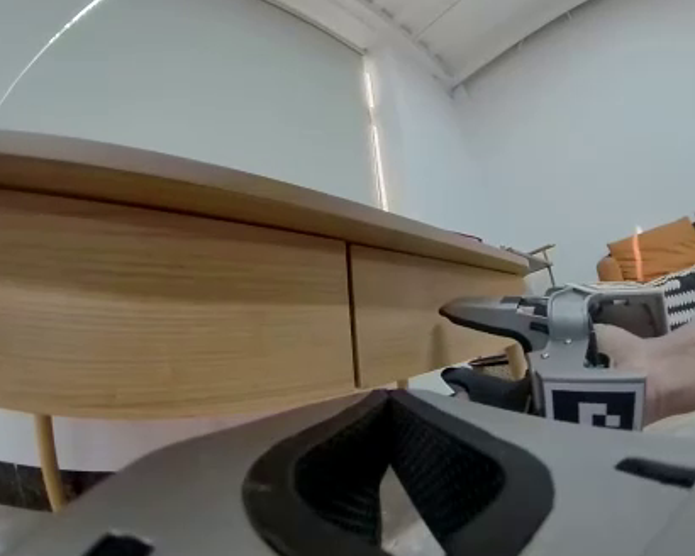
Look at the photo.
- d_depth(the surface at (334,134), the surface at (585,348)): 1.138 meters
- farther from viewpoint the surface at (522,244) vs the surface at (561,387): the surface at (522,244)
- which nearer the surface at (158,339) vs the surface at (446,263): the surface at (158,339)
